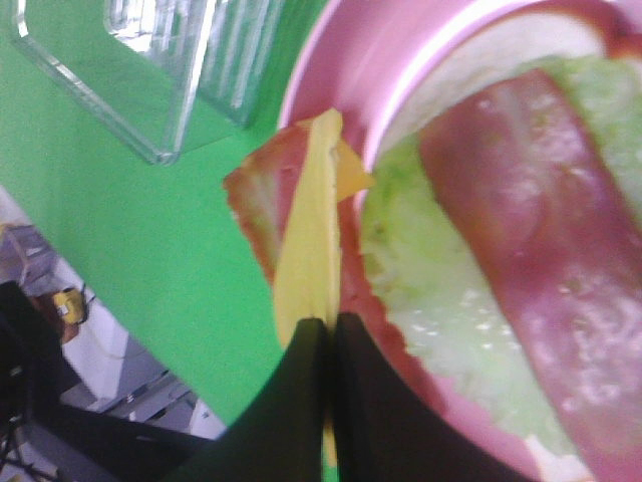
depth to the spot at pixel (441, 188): 15 cm
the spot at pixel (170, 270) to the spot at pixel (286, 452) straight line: 27 cm
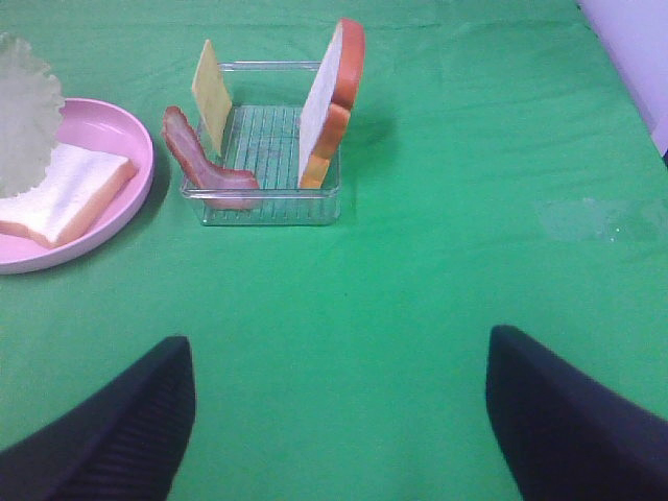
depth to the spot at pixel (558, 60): 63 cm
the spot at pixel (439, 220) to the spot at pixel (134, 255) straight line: 27 cm
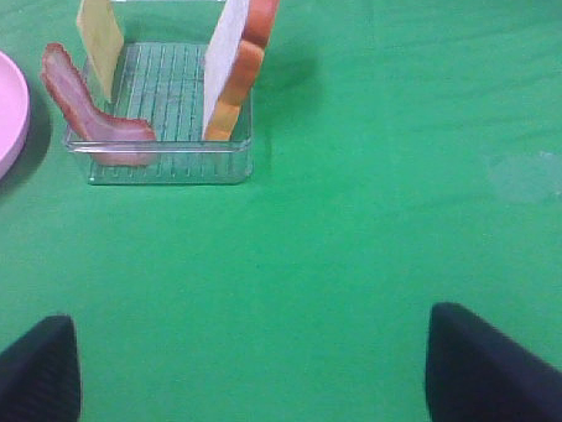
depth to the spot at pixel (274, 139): 49 cm
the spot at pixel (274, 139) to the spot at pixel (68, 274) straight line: 19 cm
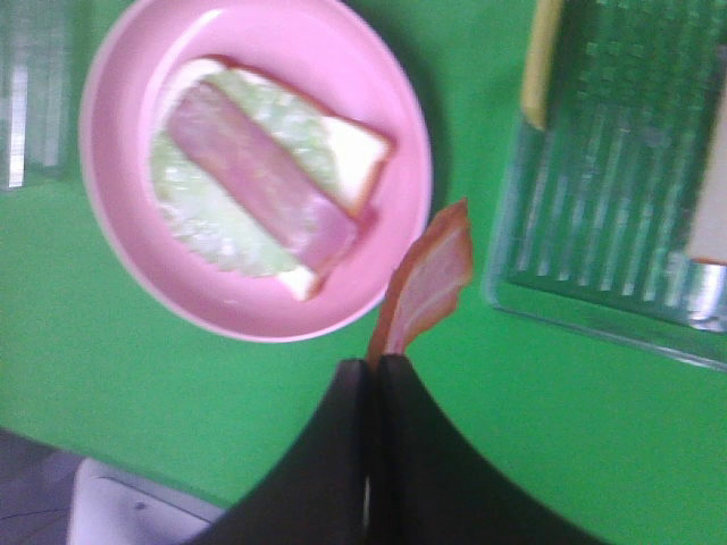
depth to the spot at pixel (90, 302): 40 cm
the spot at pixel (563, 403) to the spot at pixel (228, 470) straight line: 23 cm
